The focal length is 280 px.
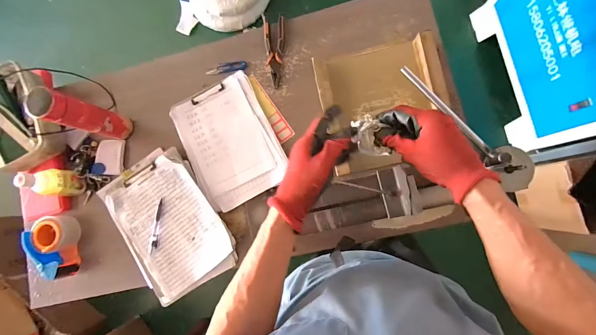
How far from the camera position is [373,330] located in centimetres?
27.3

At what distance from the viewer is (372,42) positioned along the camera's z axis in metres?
0.709

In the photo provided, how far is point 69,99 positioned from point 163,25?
1794 mm

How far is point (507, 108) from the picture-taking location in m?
1.197

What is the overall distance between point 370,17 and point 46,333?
169.6 centimetres

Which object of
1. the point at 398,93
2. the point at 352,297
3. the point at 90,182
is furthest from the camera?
the point at 90,182

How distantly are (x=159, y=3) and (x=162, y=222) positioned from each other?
1927 mm

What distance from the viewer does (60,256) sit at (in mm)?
710

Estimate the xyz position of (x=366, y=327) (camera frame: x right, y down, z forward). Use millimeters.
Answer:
(68, 159, 280)

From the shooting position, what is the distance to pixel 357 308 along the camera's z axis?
1.024 feet

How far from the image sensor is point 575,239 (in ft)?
3.414

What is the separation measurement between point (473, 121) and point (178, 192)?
1.394m

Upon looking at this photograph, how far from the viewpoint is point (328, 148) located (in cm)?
36.2

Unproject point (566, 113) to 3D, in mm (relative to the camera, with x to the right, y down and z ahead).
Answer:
(900, -182, 949)

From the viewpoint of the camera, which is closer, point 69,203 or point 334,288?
point 334,288

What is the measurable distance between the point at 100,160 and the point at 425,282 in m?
0.789

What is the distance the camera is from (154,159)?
2.372 feet

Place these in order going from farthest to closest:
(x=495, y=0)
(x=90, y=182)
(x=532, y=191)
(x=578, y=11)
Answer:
(x=495, y=0) → (x=532, y=191) → (x=578, y=11) → (x=90, y=182)

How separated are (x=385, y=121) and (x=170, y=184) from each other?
0.546m

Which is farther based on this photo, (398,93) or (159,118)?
(159,118)

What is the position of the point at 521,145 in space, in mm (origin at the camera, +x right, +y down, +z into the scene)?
(908, -89, 1151)

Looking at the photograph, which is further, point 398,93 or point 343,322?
point 398,93

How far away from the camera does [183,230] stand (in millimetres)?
696
